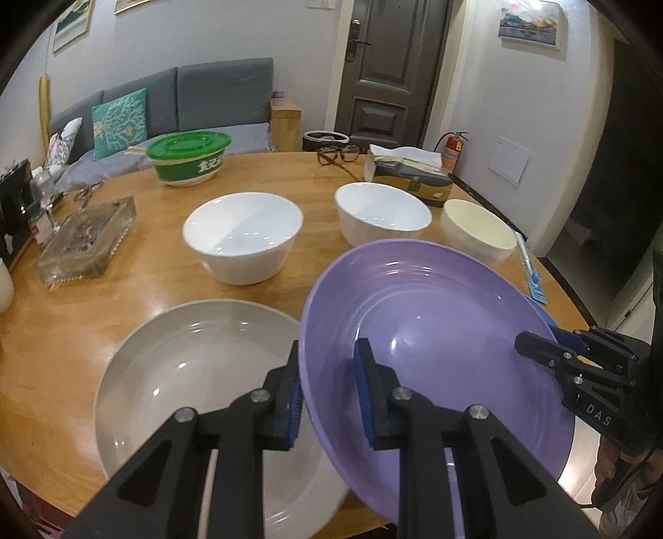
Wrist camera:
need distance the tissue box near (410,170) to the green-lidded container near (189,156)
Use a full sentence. Taking depth into account, the tissue box near (410,170) and the green-lidded container near (189,156) are 39.1 cm apart.
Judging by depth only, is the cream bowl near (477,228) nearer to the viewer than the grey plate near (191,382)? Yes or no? no
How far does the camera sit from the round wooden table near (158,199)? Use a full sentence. The round wooden table near (158,199) is at a depth of 36.6 cm.
